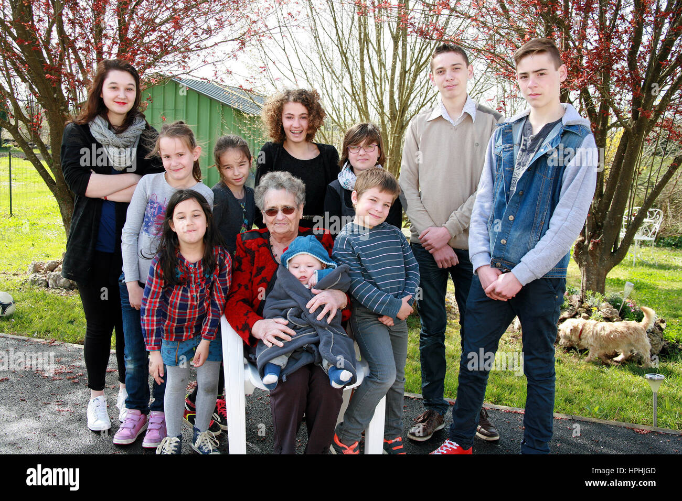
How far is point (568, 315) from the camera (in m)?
4.96
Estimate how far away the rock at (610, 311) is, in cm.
471.1
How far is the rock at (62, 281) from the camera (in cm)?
579.7
